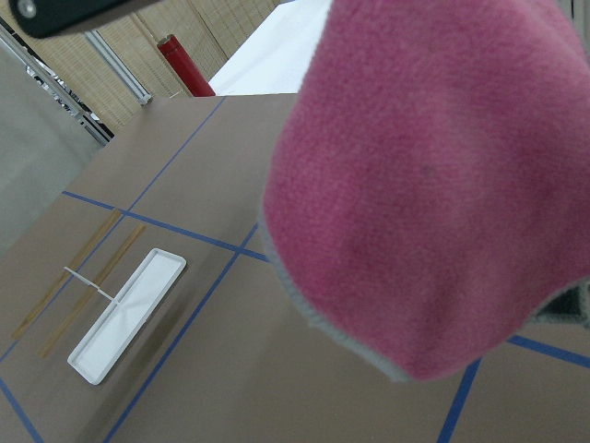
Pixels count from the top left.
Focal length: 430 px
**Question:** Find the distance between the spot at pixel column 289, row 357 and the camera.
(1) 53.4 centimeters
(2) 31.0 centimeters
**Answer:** 1

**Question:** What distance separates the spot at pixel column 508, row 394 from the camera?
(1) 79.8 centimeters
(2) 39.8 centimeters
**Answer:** 2

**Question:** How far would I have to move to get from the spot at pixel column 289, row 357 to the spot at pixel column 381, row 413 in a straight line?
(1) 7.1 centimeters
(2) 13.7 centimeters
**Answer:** 2

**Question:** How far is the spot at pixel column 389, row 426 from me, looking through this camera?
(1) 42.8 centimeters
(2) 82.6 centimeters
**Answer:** 1

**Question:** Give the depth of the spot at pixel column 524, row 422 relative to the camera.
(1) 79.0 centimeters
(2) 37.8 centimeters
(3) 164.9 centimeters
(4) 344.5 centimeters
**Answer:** 2

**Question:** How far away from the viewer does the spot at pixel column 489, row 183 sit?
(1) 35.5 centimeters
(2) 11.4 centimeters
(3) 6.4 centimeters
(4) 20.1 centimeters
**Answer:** 2

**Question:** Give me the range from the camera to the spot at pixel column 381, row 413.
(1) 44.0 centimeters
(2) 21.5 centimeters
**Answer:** 1

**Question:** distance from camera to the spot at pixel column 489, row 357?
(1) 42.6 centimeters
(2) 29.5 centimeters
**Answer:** 1

